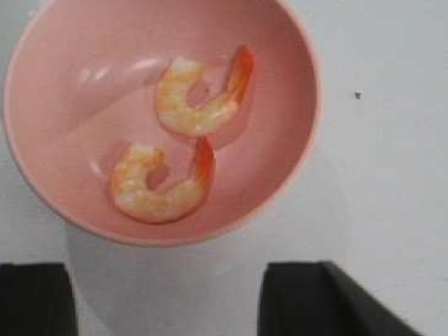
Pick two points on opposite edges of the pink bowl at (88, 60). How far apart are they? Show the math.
Actual size ≈ 13.2 cm
Opposite edges: (3, 100), (319, 100)
Apparent size = 319 − 3 = 316 px
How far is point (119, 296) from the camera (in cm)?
29.0
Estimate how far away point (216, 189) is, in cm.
28.8
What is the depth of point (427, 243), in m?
0.289
